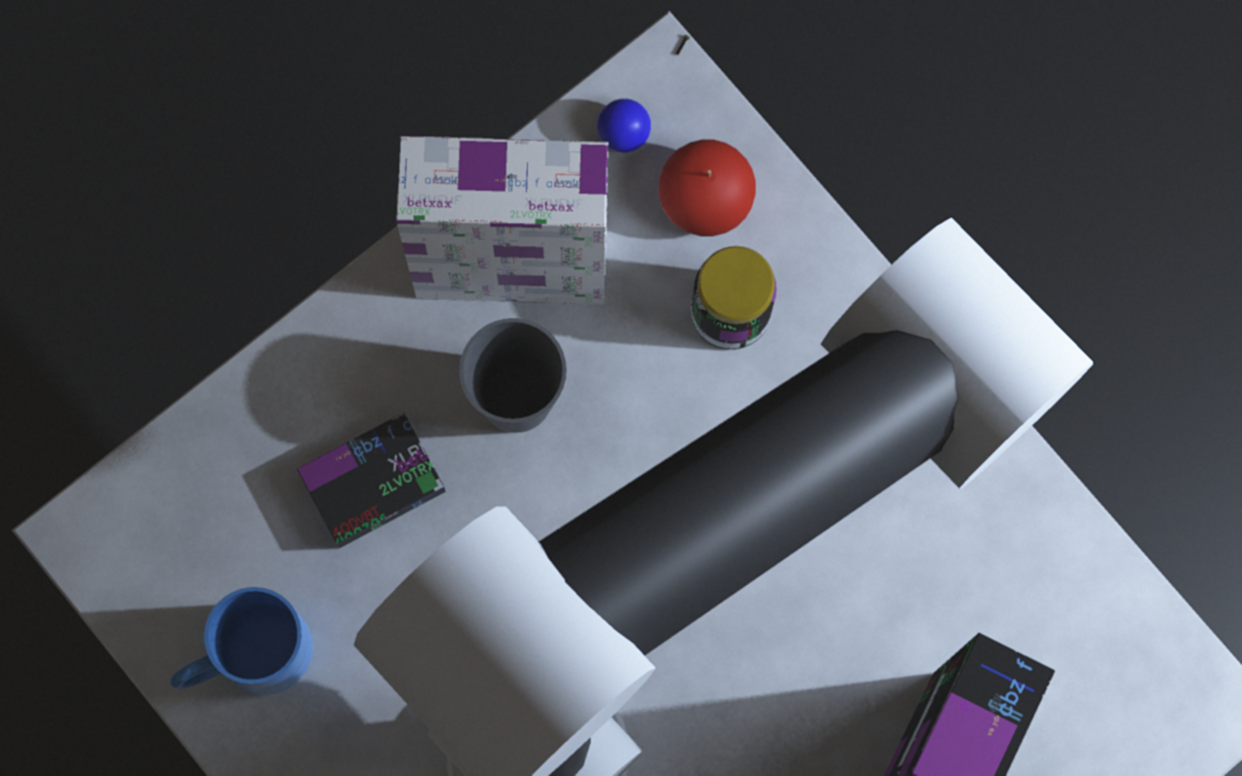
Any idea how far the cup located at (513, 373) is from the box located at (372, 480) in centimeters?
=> 14 centimetres
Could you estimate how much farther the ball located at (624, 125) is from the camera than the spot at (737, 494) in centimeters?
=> 73 centimetres
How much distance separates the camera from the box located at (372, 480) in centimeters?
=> 215 centimetres
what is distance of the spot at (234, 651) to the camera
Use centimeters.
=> 215 centimetres
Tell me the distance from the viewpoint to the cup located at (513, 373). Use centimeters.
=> 219 centimetres
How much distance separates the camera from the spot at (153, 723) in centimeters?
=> 289 centimetres
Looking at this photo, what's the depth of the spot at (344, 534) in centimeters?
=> 214 centimetres
